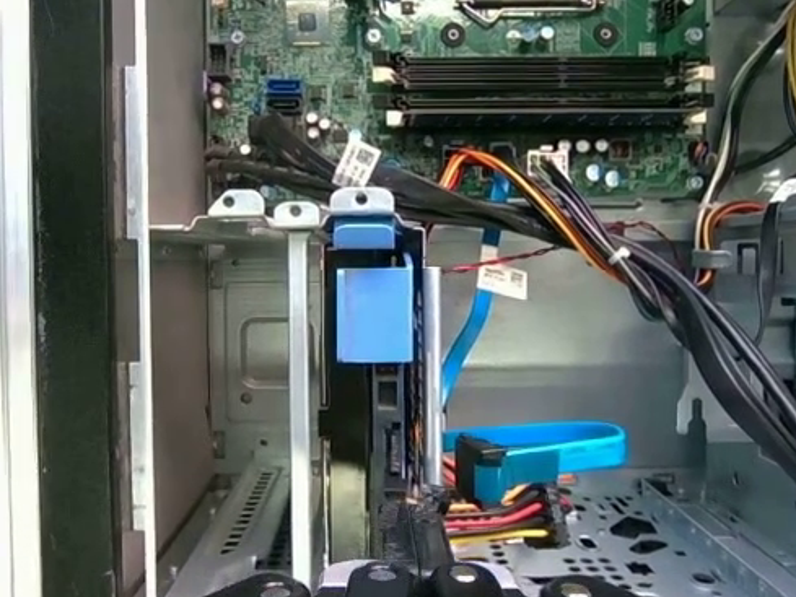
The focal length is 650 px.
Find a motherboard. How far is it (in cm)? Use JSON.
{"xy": [518, 18], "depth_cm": 31.1}
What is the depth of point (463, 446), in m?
0.17
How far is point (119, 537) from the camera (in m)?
0.17
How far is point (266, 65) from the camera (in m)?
0.31
